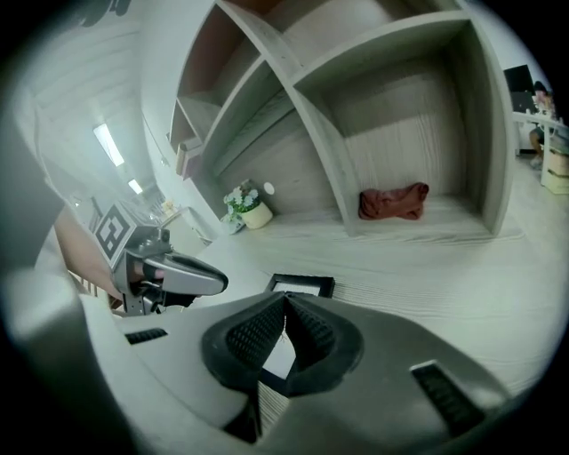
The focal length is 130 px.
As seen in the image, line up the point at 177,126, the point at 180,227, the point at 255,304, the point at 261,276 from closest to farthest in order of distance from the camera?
the point at 255,304 < the point at 261,276 < the point at 177,126 < the point at 180,227

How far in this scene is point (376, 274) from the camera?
0.520ft

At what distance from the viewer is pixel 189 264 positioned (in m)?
0.19

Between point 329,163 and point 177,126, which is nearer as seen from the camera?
point 329,163

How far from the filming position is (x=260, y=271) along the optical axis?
0.29 metres

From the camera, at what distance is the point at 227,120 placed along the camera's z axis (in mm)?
256

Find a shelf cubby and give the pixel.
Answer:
(418, 125)

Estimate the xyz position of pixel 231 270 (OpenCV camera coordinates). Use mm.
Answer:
(-151, 133, 360)

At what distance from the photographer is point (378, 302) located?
0.13 metres

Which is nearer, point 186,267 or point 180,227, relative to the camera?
point 186,267

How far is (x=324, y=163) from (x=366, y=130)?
5.74 inches

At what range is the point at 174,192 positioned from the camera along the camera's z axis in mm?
1807

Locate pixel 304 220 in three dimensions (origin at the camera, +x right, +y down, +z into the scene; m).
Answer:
(0.061, -0.011, 0.395)

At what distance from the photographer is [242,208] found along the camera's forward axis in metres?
0.48

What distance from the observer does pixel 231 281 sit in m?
0.32

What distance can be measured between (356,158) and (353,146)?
2.8 cm

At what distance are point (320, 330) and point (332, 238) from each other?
0.22 metres

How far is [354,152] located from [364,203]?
0.384ft
